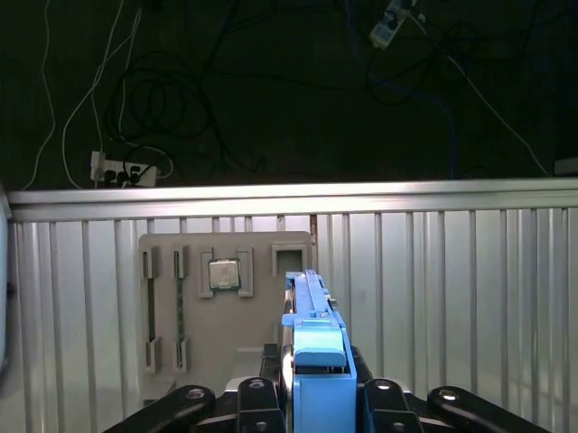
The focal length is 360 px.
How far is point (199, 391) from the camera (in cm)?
10.4
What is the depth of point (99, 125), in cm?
125.6
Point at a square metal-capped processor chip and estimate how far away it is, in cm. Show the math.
Pixel: (223, 270)
Edge pixels: (223, 259), (225, 288)
Apparent size = sqrt((225 - 223)^2 + (288 - 259)^2) = 29 px
Physical size ≈ 3.5 cm
Depth = focal length * physical size / apparent size = 360 * 3.5 / 29 = 43.4 cm
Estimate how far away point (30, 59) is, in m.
1.245
